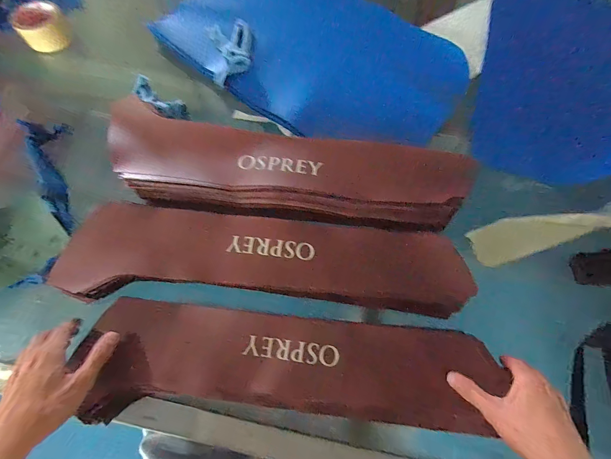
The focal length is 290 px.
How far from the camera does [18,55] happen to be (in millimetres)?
625

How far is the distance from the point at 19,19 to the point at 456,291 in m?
0.958

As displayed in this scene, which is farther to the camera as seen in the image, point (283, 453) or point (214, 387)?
point (283, 453)

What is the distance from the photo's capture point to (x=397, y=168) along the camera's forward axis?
45.0 cm

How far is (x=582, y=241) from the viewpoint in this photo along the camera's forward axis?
1.584ft

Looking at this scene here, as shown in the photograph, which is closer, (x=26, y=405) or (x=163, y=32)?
(x=26, y=405)

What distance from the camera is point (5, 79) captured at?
0.629 metres

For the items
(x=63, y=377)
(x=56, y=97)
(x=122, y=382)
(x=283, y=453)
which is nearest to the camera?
(x=63, y=377)

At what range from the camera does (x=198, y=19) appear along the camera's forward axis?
2.026ft

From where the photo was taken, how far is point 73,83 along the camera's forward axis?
0.751m

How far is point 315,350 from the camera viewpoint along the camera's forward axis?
0.390m

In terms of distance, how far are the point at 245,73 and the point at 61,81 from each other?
503 millimetres

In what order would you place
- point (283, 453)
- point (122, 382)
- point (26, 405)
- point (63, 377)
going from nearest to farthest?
point (26, 405), point (63, 377), point (122, 382), point (283, 453)

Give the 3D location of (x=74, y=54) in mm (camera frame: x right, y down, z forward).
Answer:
(-566, -428, 720)

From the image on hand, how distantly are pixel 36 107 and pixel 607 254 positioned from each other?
120.8 centimetres

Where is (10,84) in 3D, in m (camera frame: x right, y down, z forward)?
(-0.638, -0.314, 0.636)

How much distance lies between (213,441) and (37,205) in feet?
1.559

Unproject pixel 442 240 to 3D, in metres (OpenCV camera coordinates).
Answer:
(0.205, 0.017, 0.439)

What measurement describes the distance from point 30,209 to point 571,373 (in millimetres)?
889

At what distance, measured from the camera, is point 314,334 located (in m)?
0.401

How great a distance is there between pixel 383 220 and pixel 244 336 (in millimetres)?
267

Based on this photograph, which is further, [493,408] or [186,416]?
[186,416]

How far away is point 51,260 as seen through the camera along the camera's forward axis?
448 mm
